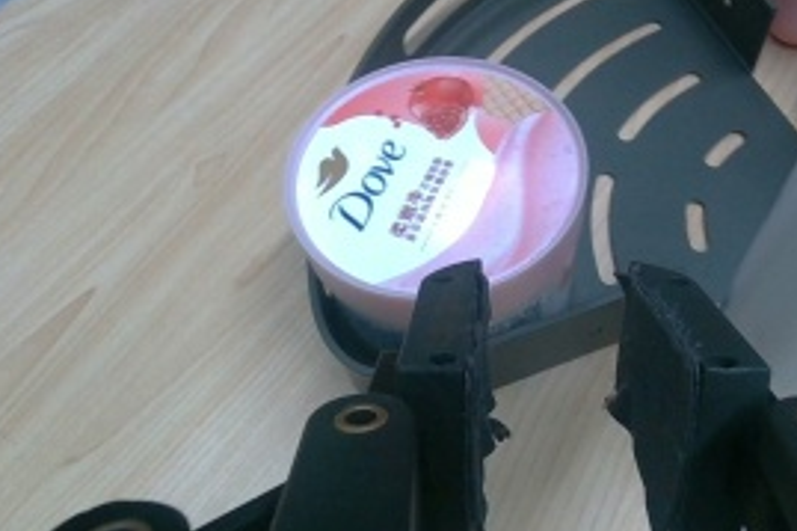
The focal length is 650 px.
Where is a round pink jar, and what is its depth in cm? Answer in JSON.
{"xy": [437, 170], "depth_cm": 20.2}
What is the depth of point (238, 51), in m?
0.338
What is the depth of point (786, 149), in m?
0.288
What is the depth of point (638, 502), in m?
0.222
